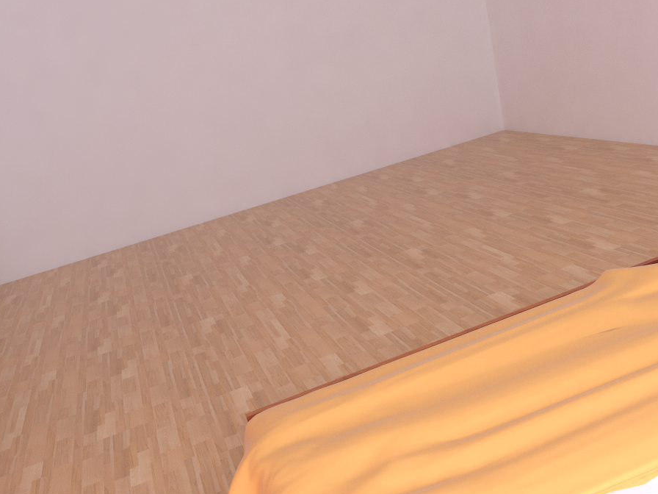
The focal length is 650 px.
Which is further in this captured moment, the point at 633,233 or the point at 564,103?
the point at 564,103

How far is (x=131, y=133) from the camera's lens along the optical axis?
4.84 m

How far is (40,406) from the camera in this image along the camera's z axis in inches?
107

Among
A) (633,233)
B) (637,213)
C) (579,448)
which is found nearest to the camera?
(579,448)

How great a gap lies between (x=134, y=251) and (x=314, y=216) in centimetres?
139

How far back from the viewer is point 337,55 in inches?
206

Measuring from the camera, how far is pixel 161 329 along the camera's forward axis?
3219 millimetres

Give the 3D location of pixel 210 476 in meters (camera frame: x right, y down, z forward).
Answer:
(-0.36, 0.70, 1.99)

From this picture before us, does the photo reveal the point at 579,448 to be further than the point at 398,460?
No

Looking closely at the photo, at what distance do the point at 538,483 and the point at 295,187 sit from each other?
4.33m

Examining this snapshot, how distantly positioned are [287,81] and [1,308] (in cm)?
266

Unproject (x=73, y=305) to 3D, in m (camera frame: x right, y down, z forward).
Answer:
(-1.55, 0.35, 3.91)

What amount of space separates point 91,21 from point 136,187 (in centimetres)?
122

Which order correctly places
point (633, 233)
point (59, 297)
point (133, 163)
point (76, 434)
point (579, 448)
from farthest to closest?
point (133, 163), point (59, 297), point (633, 233), point (76, 434), point (579, 448)

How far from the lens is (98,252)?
4950 mm

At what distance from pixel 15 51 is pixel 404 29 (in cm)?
298

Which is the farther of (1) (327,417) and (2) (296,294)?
(2) (296,294)

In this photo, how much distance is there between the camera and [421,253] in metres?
3.42

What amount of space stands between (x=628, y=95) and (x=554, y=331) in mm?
3292

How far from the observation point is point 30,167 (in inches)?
183

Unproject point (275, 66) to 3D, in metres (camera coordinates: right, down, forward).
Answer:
(-0.42, -1.41, 5.09)

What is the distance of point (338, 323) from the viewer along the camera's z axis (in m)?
2.83

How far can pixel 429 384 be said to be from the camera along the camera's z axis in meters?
1.60
